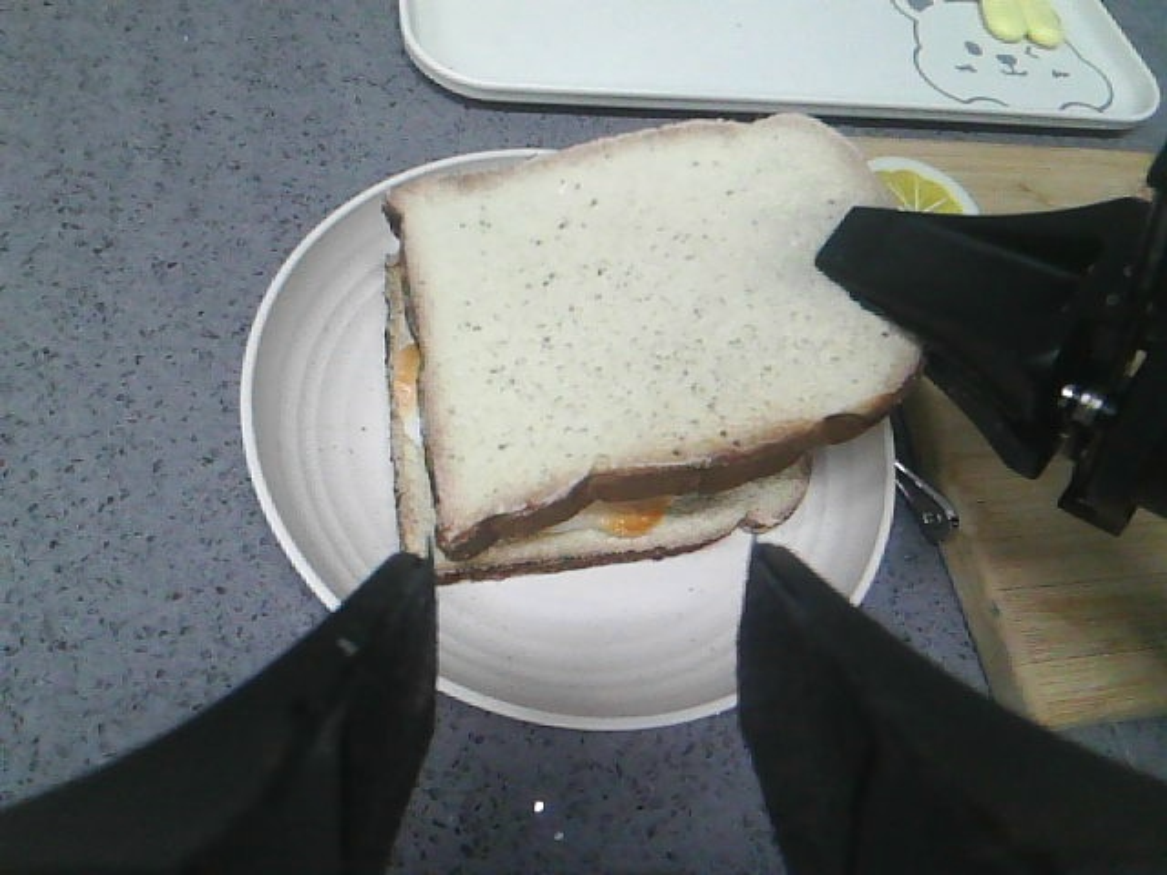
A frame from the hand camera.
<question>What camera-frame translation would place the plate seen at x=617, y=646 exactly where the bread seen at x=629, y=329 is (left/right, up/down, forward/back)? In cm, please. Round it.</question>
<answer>0 cm right, 9 cm up, 2 cm back</answer>
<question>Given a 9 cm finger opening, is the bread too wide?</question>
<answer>yes</answer>
